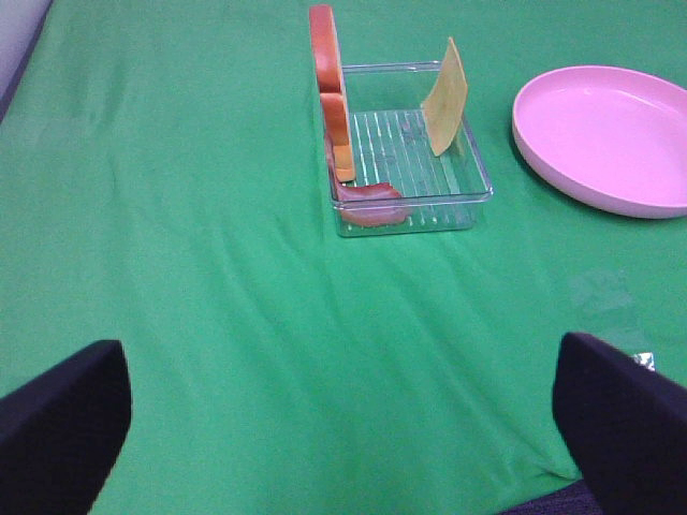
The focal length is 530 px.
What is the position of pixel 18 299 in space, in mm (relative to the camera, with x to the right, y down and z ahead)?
(-251, 51, 415)

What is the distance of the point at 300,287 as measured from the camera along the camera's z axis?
1.398 feet

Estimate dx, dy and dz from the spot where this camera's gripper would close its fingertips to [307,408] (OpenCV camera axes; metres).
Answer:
(-0.023, 0.088, 0.243)

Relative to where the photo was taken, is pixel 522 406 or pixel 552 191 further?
pixel 552 191

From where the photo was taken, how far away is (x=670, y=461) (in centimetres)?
8.4

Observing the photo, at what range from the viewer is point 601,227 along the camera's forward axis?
0.471 meters

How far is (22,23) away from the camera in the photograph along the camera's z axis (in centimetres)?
65.4

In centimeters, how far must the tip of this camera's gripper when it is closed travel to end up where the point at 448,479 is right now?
25.7

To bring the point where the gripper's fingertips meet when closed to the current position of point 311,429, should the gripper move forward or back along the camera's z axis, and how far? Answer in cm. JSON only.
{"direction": "forward", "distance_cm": 23.4}

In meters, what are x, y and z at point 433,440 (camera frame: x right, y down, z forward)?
(0.060, 0.136, 0.351)

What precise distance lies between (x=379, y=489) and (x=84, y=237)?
0.314 m

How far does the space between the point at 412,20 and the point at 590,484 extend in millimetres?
671

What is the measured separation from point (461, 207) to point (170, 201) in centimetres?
26.0

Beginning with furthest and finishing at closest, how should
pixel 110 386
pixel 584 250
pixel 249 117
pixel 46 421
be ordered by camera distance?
pixel 249 117, pixel 584 250, pixel 110 386, pixel 46 421

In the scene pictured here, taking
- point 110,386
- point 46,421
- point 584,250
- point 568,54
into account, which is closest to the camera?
point 46,421

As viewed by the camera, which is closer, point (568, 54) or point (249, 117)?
point (249, 117)

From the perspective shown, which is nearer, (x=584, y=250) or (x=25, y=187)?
(x=584, y=250)

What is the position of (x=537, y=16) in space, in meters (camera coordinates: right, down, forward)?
(0.257, -0.285, 0.702)

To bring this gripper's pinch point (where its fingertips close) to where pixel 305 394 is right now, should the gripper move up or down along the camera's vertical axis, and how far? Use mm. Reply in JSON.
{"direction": "down", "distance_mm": 80}

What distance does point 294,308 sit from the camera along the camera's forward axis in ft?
1.355

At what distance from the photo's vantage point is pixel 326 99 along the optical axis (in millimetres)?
428

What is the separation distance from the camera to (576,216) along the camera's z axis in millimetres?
480

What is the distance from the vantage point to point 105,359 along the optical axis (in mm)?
108

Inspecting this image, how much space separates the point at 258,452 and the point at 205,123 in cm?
34.3

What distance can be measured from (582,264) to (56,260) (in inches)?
17.17

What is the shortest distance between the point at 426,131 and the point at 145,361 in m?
0.346

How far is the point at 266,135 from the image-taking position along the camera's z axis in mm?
544
